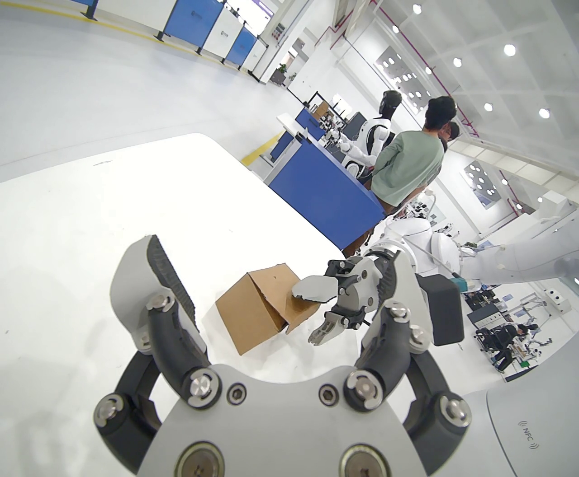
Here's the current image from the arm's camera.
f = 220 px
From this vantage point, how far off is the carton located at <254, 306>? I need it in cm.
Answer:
26.2 cm.
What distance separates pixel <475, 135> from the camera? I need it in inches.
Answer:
234.0 in.
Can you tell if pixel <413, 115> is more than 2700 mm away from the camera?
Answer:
Yes.
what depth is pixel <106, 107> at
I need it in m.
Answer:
1.477 m.
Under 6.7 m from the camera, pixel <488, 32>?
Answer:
Yes.
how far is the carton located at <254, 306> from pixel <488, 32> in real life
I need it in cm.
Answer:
626.4 cm.
